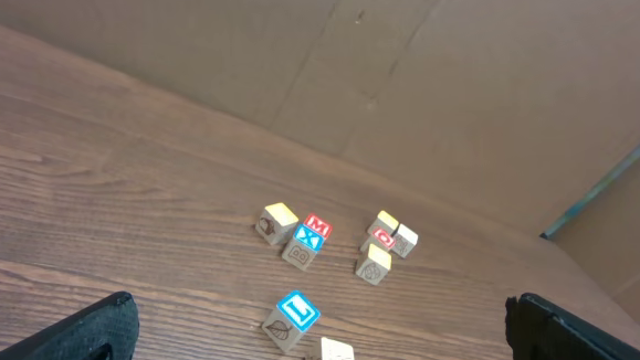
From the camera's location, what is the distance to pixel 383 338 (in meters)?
0.355

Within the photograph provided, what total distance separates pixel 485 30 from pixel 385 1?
19.2cm

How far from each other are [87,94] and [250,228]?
0.264 meters

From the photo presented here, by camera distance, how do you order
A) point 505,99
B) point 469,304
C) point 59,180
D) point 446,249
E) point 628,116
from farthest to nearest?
point 628,116 > point 505,99 > point 446,249 > point 469,304 > point 59,180

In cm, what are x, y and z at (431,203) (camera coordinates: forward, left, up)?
(74.5, -23.1, -5.0)

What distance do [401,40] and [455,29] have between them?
0.312 ft

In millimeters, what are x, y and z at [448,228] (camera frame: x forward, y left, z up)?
(683, -244, -92)

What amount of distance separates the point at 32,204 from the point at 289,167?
0.332 meters

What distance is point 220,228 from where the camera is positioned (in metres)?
0.364

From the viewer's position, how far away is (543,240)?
0.952 m

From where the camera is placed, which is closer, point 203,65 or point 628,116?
point 203,65

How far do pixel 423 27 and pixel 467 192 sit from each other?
0.398 meters

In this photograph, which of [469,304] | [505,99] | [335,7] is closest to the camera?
[469,304]

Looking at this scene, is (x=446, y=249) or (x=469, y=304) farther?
(x=446, y=249)

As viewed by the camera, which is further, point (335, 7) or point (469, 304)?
point (335, 7)

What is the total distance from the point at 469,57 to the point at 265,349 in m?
0.583

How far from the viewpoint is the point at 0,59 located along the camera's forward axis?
40.3 cm

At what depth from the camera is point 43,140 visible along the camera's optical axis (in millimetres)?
337

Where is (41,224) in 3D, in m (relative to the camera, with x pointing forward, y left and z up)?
(0.267, 0.210, -0.034)

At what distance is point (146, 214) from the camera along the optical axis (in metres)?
0.328

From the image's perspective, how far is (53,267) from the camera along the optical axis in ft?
0.806

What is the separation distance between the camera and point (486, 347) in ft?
1.421

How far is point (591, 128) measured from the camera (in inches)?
30.60
